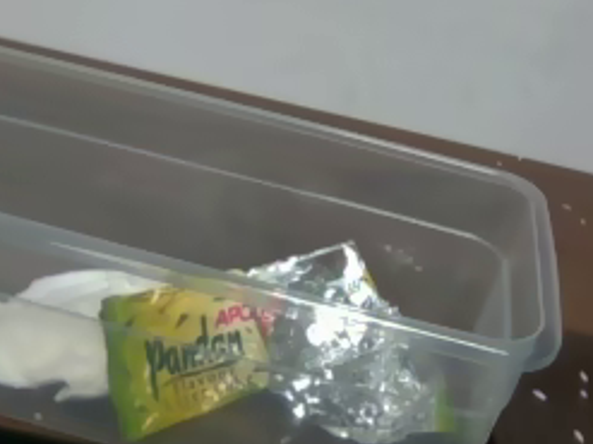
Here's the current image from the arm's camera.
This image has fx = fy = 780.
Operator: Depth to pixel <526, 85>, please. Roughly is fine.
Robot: 59 centimetres
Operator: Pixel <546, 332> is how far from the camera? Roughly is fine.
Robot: 25 centimetres
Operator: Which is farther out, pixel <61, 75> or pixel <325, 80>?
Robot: pixel <325, 80>
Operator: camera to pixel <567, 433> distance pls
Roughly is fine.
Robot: 35 centimetres
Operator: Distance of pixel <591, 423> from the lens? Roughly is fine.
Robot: 35 centimetres
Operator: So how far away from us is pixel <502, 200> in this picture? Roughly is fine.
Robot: 34 centimetres
